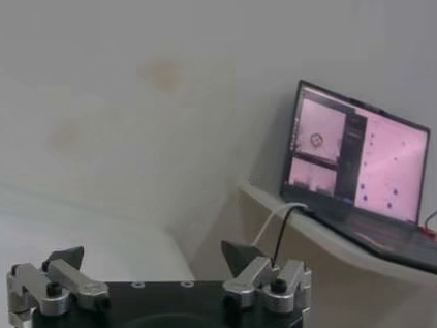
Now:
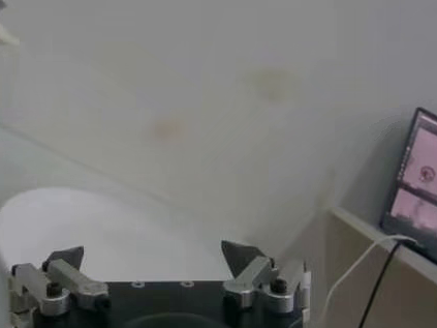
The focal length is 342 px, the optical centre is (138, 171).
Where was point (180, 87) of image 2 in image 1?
[75, 90]
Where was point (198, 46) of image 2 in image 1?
[86, 46]
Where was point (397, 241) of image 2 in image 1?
[289, 209]
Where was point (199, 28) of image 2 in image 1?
[84, 29]
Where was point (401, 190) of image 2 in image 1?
[295, 159]
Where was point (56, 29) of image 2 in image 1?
out of view
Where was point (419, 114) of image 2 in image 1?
[302, 86]
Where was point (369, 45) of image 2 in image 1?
[247, 27]
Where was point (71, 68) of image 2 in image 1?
out of view
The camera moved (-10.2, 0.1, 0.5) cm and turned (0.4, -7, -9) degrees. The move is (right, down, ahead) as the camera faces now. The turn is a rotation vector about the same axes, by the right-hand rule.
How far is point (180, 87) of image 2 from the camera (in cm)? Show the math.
In image 1: (75, 90)
Lens distortion: small
Without the rotation = (75, 90) rotated by (-0.4, 7, 9) degrees = (130, 88)
Shift in x = 130 − 180 = -50 px
Pixels from centre = 130 − 138 = -8 px
Depth = (focal length × move right − pixels from centre × move ahead) / shift = (342 × (-10.2) − (-8) × 0.5) / (-50) = (-3488.4 − (-4)) / (-50) = -3484.4 / (-50) = 69.7 cm
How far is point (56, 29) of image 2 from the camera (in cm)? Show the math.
In image 1: out of view, so can't triangulate
Depth by eye ≈ 68.9 cm
